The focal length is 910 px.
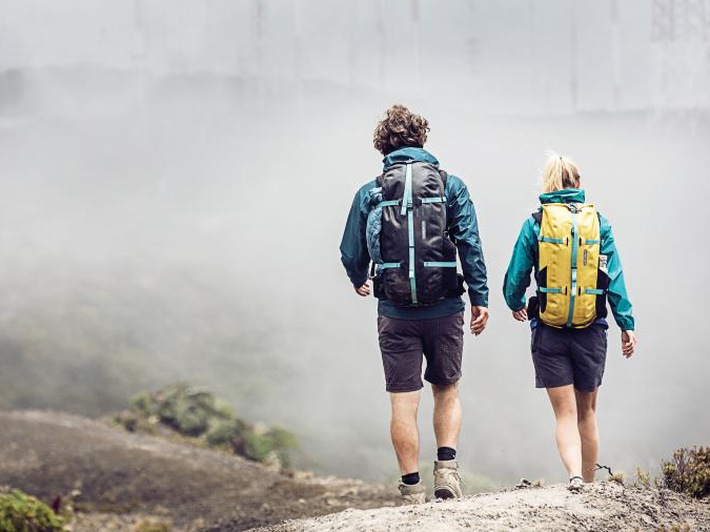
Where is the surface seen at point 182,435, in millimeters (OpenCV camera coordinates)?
(-4082, 4020, 21446)

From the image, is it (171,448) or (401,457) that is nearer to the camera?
(401,457)

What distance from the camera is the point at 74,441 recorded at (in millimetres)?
18239

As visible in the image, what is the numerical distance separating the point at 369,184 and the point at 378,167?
174 ft

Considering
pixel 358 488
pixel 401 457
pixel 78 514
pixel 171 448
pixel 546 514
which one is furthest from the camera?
pixel 171 448

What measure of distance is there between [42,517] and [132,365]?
24.4m

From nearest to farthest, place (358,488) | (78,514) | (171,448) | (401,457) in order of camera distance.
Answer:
1. (401,457)
2. (358,488)
3. (78,514)
4. (171,448)

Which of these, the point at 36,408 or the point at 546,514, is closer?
the point at 546,514

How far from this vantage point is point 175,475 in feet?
50.1

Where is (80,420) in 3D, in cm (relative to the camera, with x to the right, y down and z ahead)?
(-662, 372, 2177)

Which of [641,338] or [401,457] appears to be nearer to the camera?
[401,457]

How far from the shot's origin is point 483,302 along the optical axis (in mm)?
5972

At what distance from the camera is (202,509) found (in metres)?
12.9

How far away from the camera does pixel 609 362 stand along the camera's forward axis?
41.9m

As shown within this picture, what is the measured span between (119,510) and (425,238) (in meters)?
9.94

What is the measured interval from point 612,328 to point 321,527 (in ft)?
124

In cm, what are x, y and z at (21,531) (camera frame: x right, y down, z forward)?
(-352, 280, 949)

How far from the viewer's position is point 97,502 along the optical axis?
47.7ft

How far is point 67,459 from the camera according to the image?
55.1ft

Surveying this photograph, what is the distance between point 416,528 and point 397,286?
5.00ft

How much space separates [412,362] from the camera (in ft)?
19.9

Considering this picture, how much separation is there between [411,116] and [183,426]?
1679 cm

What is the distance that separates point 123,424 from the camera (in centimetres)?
2215
